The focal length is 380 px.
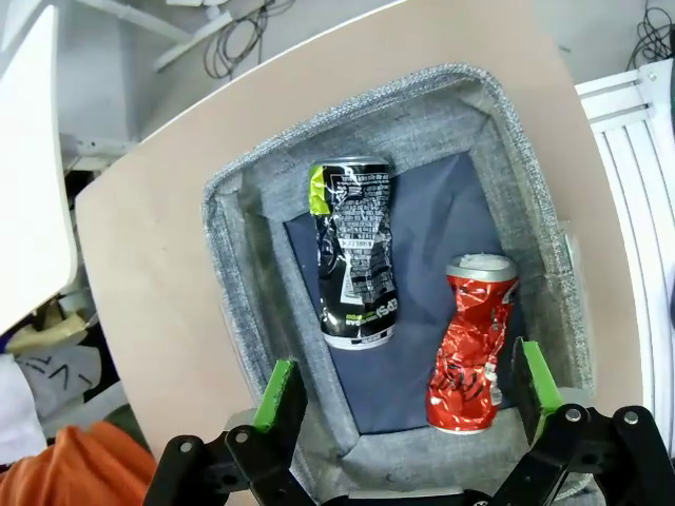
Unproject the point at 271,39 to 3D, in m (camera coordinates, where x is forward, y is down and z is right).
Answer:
(1.258, -0.824, -0.248)

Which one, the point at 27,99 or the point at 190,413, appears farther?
the point at 27,99

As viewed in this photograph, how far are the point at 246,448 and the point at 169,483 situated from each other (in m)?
0.023

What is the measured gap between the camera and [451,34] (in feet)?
0.849

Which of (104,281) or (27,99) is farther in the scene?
(27,99)

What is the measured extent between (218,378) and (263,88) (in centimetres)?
29.9

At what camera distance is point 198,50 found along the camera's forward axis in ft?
4.548

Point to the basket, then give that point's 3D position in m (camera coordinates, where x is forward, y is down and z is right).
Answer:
(227, 242), at (0.275, -0.012, -0.082)

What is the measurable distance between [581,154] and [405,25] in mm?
173

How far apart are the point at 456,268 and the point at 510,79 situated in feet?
0.498

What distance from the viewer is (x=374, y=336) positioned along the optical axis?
0.856 feet

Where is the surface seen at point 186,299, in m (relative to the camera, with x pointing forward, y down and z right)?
(0.387, 0.044, -0.163)

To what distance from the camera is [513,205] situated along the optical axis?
24.9 centimetres

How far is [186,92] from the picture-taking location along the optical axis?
4.674ft

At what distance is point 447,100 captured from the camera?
0.236 meters

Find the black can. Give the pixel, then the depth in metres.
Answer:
(353,253), 0.258 metres

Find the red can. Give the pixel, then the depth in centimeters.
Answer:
(470, 343), 24.4 centimeters

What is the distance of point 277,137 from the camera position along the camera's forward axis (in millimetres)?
238

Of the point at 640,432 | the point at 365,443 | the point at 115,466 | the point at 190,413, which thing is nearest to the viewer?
the point at 640,432

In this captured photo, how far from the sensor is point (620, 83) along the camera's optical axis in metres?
0.319
